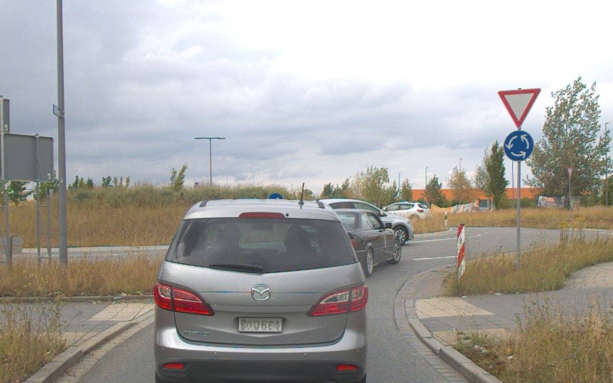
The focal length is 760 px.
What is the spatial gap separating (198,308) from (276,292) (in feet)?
2.02

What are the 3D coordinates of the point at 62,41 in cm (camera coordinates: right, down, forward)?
(-450, -263, 1396)

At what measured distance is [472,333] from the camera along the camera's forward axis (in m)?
8.92

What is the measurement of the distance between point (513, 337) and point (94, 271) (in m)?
8.64

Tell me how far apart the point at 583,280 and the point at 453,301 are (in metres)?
3.46

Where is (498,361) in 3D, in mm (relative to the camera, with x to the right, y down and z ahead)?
(1833, 1557, 7355)

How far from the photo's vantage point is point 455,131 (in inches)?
611

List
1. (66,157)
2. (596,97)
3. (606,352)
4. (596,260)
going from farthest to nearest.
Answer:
(596,97) > (596,260) > (66,157) > (606,352)

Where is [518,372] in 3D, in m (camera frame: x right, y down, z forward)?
(1.79, 1.46, 6.51)

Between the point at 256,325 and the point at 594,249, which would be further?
the point at 594,249

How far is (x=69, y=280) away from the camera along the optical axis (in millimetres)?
12677

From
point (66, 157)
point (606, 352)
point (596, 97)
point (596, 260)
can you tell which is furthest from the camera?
point (596, 97)

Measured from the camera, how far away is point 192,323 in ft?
18.3

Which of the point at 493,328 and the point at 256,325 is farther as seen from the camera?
the point at 493,328

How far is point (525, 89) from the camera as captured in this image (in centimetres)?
1535

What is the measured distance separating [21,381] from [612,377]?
4416mm

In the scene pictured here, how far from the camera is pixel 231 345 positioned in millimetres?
5571

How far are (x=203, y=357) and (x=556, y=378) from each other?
9.04ft

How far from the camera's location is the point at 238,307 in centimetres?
560

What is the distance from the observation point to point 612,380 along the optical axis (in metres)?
5.13

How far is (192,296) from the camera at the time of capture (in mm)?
5595

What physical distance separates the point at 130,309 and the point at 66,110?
4.39 metres

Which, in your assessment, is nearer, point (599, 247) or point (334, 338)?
point (334, 338)
